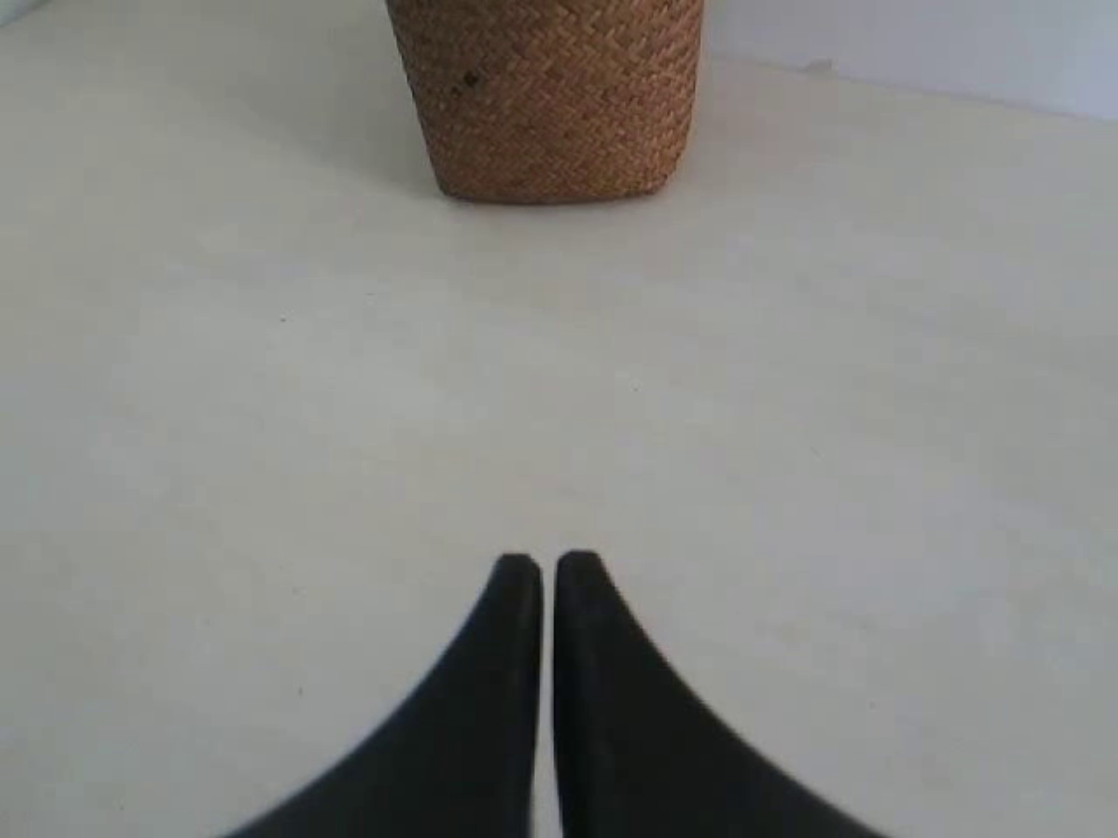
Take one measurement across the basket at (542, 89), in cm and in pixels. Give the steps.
Real span ≈ 18.5 cm
Edges: (414, 103), (694, 103)
Span in pixels = 694 - 414 = 280 px
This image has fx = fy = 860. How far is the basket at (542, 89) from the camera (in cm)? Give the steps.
Depth = focal length × real span / span in pixels = 860 × 18.5 / 280 = 56.8 cm
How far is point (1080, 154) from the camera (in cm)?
58.7
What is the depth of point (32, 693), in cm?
39.5
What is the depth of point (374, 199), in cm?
62.8
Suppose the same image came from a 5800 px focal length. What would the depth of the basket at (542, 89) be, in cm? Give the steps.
Depth = focal length × real span / span in pixels = 5800 × 18.5 / 280 = 383.2 cm
